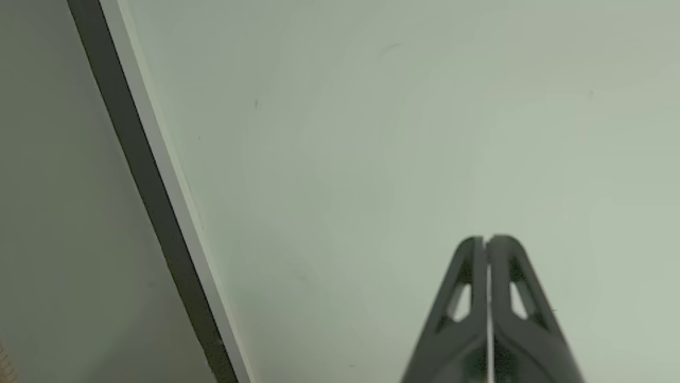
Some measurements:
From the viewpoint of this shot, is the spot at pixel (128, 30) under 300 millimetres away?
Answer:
no
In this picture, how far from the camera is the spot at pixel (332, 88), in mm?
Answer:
670 millimetres
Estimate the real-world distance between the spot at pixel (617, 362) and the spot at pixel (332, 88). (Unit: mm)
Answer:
634 millimetres
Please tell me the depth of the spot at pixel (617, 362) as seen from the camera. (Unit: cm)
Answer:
77.5 centimetres
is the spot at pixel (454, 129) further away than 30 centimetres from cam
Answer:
yes
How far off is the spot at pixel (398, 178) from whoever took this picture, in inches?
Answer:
27.9 inches
